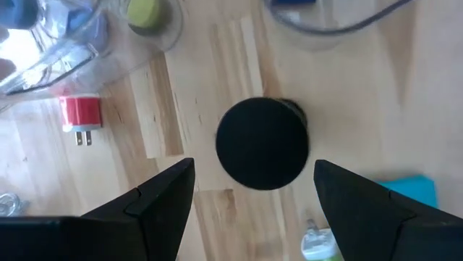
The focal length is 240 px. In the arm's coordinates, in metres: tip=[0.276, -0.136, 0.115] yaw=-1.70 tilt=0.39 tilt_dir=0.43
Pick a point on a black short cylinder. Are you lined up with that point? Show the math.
Black short cylinder: at (261, 143)
Spot straight below the gripper: (255, 171)
Offset right in the image ≈ 0.003 m
Offset up in the image ≈ 0.014 m
Image right, in the arm's axes = (cos(yaw), sin(yaw)) = (cos(-1.70), sin(-1.70)) = (-0.129, -0.992)
Image up, in the arm's axes = (-sin(yaw), cos(yaw)) = (0.992, -0.129)
Move = offset right × image right + offset up × image up = 0.003 × (-0.129, -0.992) + 0.014 × (0.992, -0.129) = (0.014, -0.005) m
Target = tip + move = (0.276, -0.136) + (0.014, -0.005) = (0.290, -0.141) m
Distance to move = √(0.014² + (-0.005)²) = 0.015 m
Lined up (within 0.02 m)? 0.015 < 0.02, so yes
